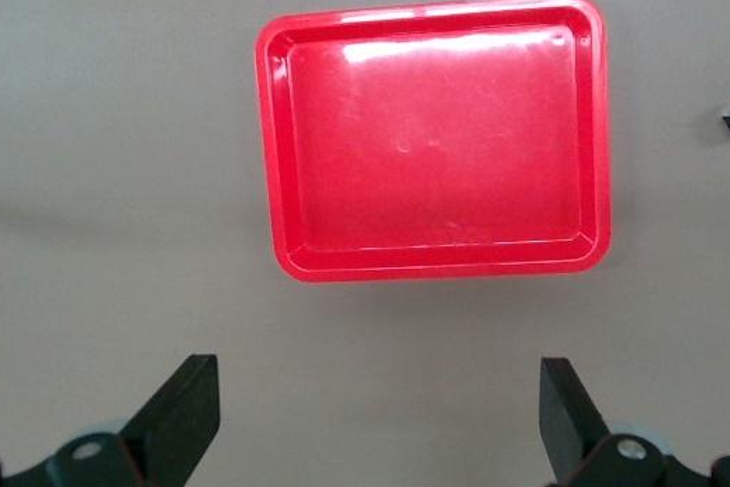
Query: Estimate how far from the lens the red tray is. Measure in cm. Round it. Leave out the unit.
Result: 55
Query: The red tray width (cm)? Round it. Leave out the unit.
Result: 33
